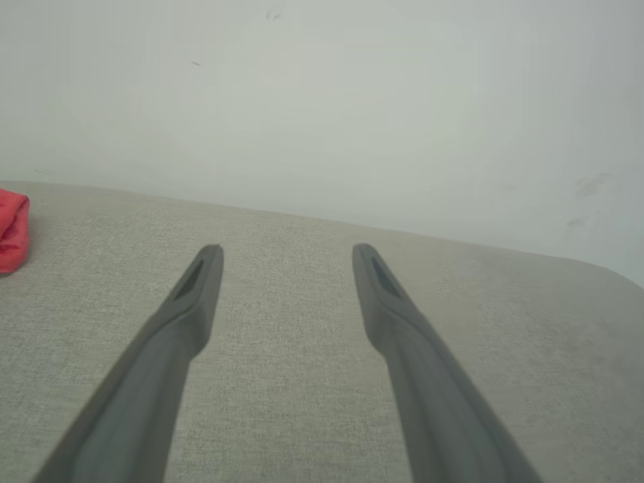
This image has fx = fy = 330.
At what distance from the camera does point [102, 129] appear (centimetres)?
About 52.4 cm
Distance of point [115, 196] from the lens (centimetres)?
About 41.8 cm
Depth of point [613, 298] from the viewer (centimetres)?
About 51.0 cm
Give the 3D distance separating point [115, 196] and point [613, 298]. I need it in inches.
About 29.1 in
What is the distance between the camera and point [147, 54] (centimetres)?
About 48.0 cm
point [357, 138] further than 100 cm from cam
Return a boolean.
False
